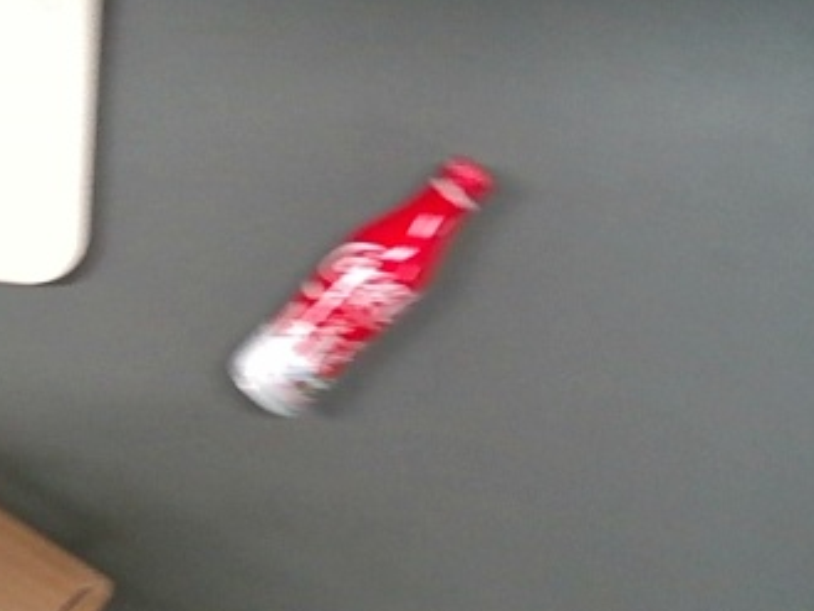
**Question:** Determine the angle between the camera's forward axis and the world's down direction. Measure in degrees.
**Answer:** 8 deg

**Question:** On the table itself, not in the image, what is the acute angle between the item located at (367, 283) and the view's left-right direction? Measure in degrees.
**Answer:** 46 deg

